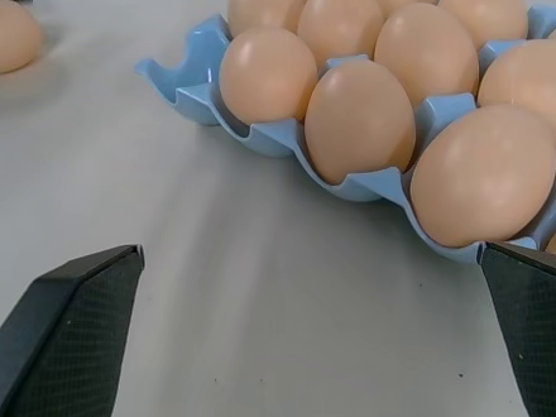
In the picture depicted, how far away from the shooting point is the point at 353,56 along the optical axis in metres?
0.205

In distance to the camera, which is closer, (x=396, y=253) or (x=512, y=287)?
(x=512, y=287)

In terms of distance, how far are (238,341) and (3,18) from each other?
0.224 m

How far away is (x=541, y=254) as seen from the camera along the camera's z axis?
8.9 cm

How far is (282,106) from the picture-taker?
0.624ft

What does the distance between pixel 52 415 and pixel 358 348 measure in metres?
0.113

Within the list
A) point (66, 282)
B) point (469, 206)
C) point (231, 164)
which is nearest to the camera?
point (66, 282)

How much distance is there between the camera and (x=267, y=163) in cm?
22.1

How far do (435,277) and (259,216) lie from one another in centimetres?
7.1

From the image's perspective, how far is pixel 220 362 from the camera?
159 mm

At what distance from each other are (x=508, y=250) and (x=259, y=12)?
18.0 cm

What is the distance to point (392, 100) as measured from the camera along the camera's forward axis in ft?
0.566

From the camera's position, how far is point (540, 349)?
0.079 metres

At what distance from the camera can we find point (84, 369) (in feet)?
0.237

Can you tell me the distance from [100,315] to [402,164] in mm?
126

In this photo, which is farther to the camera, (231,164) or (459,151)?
(231,164)

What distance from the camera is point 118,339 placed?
88mm

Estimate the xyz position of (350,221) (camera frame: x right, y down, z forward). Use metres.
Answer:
(0.029, 0.005, 0.197)

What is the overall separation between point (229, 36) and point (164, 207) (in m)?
0.094

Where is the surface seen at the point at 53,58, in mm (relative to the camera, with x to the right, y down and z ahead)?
(-131, -87, 294)

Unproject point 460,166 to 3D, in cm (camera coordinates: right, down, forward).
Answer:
(5.5, -1.3, 14.8)

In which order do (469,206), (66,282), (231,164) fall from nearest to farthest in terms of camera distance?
(66,282), (469,206), (231,164)

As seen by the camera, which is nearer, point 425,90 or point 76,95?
point 425,90
